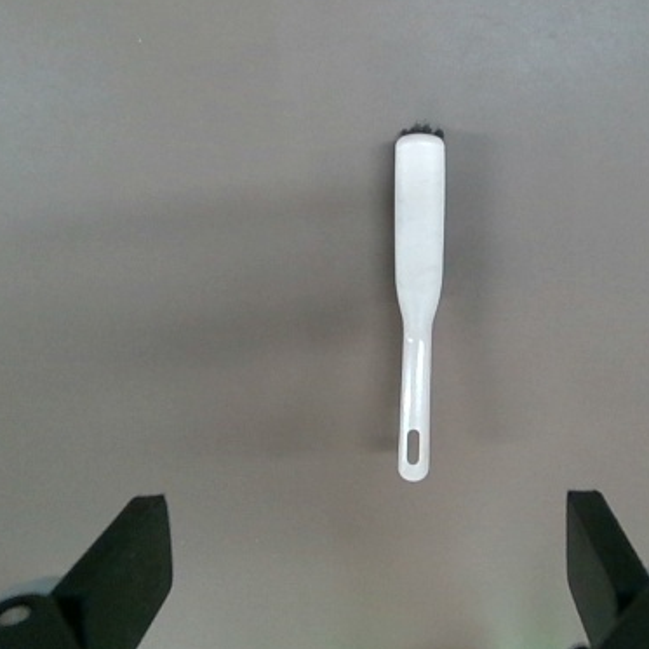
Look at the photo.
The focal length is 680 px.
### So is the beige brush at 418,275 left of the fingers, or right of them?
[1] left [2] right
[2] right

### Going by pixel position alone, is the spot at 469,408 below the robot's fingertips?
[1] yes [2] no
[2] no

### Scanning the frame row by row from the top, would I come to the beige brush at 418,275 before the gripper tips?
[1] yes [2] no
[1] yes

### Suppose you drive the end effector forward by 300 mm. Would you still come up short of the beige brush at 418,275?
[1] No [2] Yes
[2] Yes

